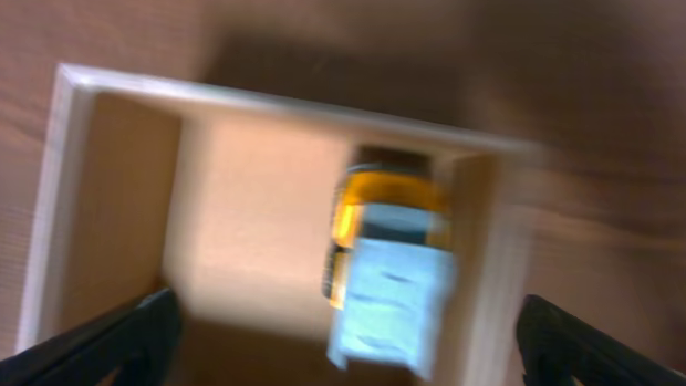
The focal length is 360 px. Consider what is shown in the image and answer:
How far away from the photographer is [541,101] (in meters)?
0.247

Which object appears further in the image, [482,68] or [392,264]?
[482,68]

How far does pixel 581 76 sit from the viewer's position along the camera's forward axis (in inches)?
9.67

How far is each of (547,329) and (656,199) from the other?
0.794 feet

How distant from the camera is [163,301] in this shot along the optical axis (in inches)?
3.50

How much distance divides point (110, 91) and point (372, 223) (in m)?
0.133

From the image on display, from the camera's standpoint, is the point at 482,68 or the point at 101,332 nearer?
the point at 101,332

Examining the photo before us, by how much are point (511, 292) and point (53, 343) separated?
25.8cm

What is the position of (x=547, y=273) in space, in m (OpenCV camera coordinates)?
(0.144, 0.057, 0.251)

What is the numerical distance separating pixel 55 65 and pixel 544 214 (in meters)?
0.356

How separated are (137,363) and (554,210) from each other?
259 millimetres

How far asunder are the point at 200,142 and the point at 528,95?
229 millimetres

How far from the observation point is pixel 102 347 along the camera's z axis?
6.7 centimetres

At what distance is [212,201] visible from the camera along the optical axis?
250 millimetres

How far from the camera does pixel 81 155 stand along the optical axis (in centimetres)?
15.3

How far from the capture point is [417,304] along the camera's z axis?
0.181 metres

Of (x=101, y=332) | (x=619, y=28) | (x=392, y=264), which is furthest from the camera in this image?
(x=619, y=28)

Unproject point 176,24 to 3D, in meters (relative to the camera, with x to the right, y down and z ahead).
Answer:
(-0.115, -0.116, 0.245)

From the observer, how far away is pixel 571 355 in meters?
0.073

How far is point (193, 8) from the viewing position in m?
0.244

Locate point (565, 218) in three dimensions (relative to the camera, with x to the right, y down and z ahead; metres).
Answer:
(0.156, 0.018, 0.250)

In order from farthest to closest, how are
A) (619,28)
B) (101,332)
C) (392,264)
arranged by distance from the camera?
(619,28), (392,264), (101,332)
